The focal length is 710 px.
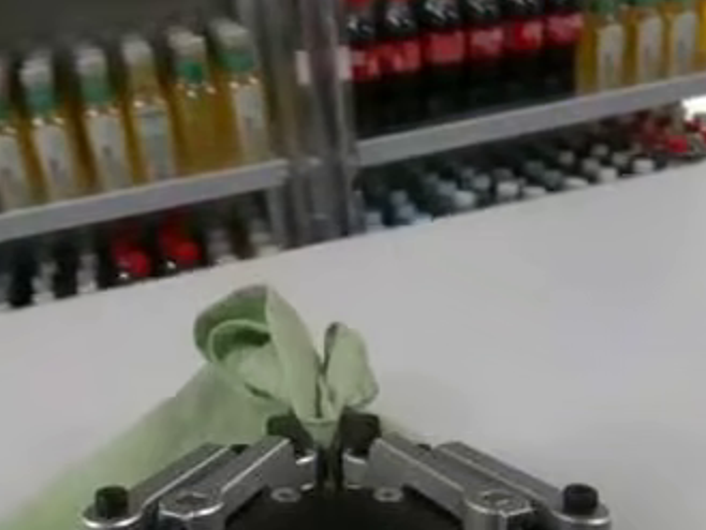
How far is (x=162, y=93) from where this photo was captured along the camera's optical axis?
1.028 meters

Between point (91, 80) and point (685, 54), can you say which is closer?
point (91, 80)

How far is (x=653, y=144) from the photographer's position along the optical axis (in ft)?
4.504

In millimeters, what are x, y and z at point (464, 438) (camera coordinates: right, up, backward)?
(53, -85, -355)

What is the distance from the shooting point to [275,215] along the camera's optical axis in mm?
1268

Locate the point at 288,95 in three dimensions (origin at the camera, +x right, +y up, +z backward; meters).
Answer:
(-0.094, 0.243, -1.010)

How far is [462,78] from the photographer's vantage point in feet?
3.826

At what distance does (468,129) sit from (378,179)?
0.266 metres

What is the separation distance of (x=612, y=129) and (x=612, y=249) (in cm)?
103.6

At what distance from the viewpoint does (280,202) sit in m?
1.289

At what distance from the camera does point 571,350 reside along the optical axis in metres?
0.418

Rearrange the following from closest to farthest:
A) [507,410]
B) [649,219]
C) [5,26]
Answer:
[507,410]
[649,219]
[5,26]

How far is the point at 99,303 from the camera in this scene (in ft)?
1.678

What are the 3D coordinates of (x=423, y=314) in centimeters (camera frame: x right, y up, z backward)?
(4.4, -3.2, -46.8)

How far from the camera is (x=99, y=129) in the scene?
3.244 feet

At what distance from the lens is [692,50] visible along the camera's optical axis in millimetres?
1277

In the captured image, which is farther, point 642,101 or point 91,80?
point 642,101

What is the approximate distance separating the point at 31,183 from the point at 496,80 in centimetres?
74.9

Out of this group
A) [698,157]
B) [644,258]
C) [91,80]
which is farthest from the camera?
[698,157]

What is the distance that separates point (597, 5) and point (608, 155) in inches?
12.58

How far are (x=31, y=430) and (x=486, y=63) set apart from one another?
967 mm

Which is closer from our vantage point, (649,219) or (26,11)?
(649,219)

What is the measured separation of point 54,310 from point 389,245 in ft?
0.861
